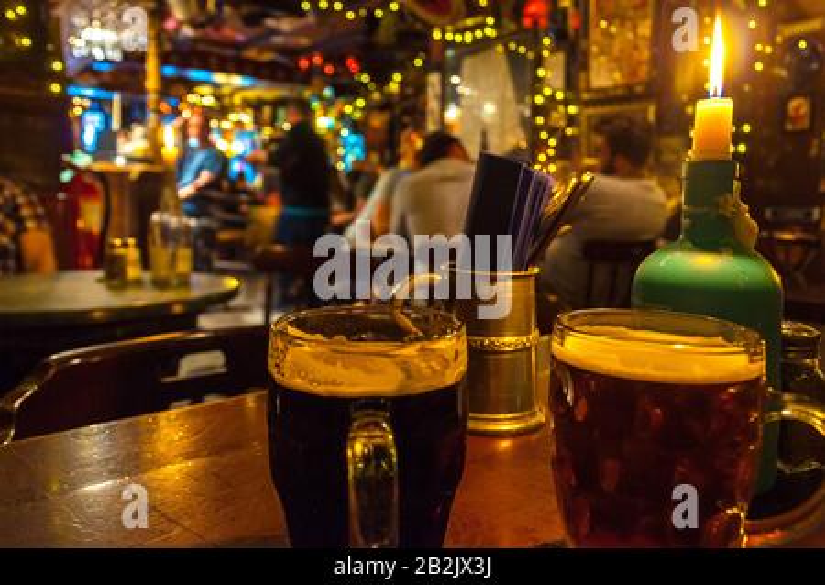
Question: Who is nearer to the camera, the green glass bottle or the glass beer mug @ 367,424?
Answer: the glass beer mug

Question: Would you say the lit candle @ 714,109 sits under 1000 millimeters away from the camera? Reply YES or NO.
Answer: YES

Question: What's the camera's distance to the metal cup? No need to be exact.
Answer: approximately 787 millimeters

